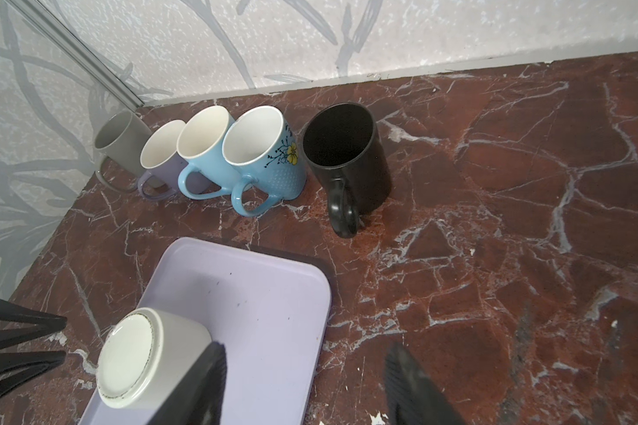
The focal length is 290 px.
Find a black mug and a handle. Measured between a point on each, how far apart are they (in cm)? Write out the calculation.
Black mug: pixel (342, 149), depth ≈ 34.7 cm
Handle: pixel (342, 202), depth ≈ 28.4 cm
Offset across the image ≈ 5.6 cm
Depth offset = 34.7 - 28.4 = 6.3 cm
Straight-line distance = sqrt(offset across the image^2 + depth offset^2) = sqrt(5.6^2 + 6.3^2) = 8.4 cm
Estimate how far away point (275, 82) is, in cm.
58.9
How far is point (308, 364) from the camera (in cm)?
29.1
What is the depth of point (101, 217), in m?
0.577
